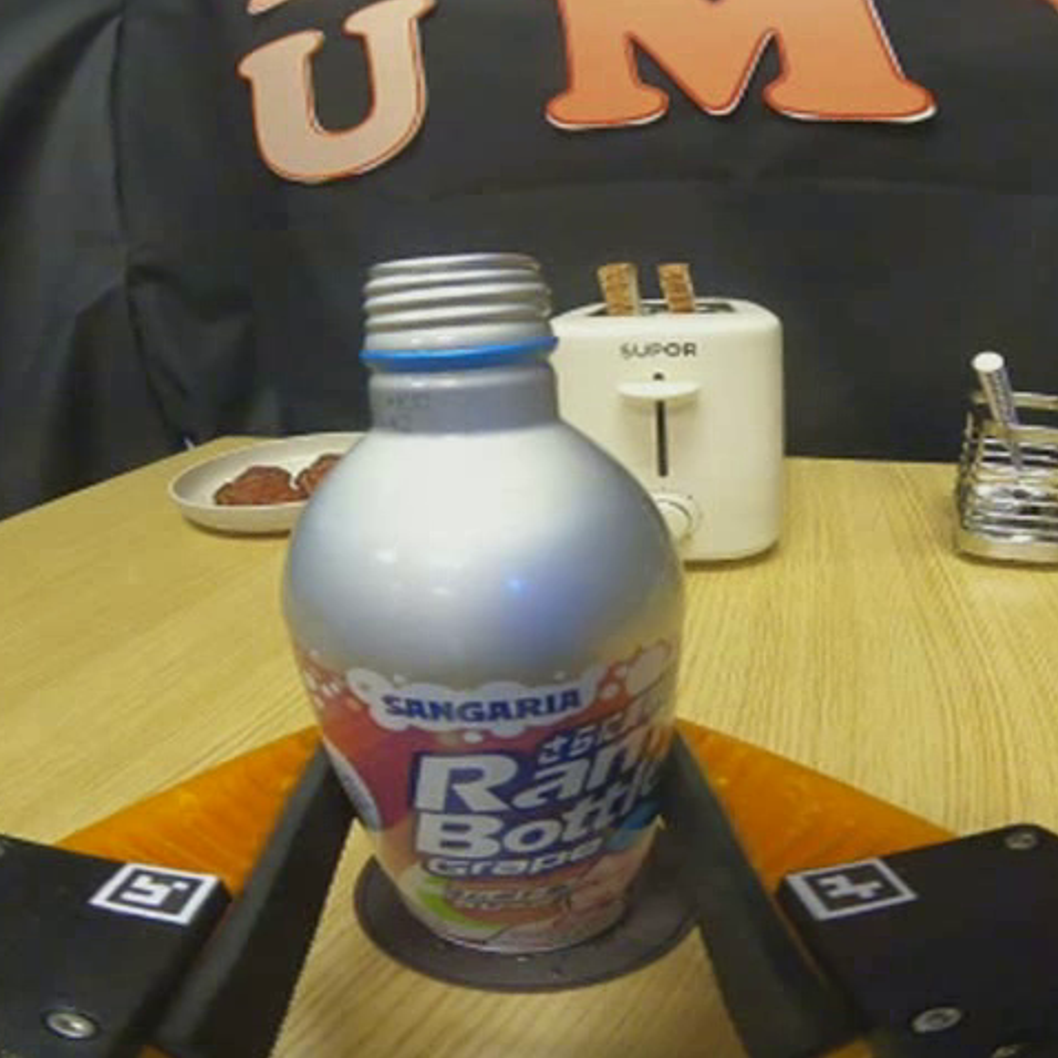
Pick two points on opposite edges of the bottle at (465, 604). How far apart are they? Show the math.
Physical span: about 5.9 cm
Edges: (284, 604), (682, 604)
Span in the image = 682 - 284 = 398 px
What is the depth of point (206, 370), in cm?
88.7
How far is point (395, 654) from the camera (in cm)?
9.3
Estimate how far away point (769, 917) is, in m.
0.073
